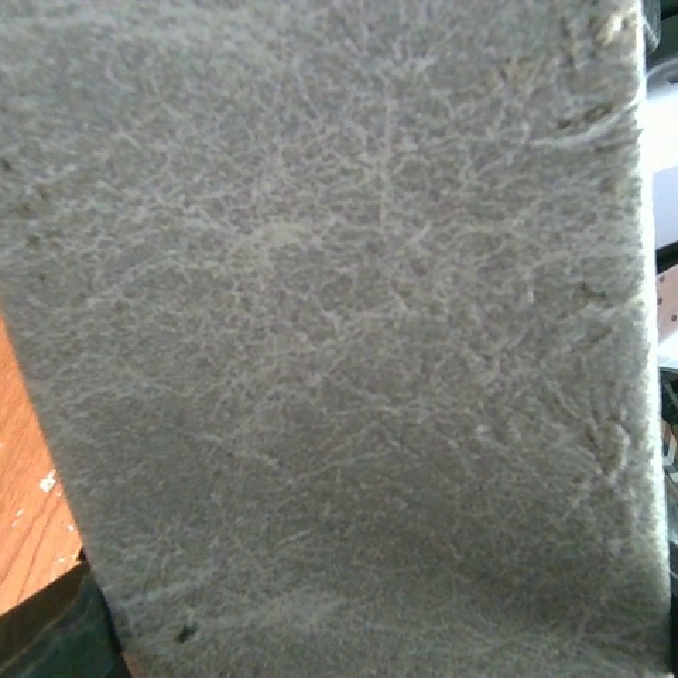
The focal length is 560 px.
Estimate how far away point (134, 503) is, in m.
0.06
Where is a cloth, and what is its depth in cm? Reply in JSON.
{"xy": [318, 250], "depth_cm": 5.4}
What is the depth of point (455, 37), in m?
0.05
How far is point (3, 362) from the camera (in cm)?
22.6
